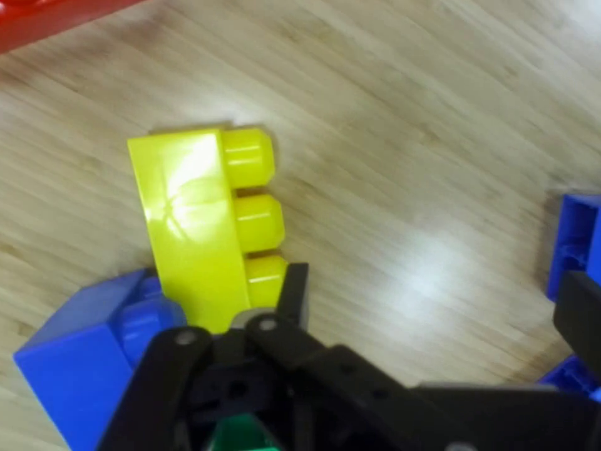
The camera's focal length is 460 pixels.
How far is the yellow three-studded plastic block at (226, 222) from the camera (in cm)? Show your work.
Physical size ≈ 5.7 cm
Opposite edges: (150, 241), (281, 210)
Apparent size = √((281 - 150)² + (241 - 210)²) = 135 px
Depth = focal length × physical size / apparent size = 460 × 5.7 / 135 = 19.4 cm
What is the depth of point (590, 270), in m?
0.24
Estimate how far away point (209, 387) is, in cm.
10.8
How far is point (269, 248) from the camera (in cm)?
21.6
